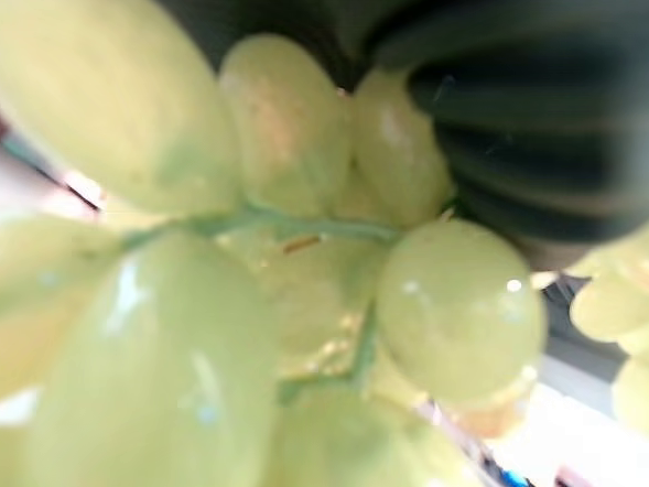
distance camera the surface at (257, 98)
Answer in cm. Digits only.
6.5
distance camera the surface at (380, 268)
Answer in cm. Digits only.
7.6
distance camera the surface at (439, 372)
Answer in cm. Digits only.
6.8
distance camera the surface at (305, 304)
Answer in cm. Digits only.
7.7
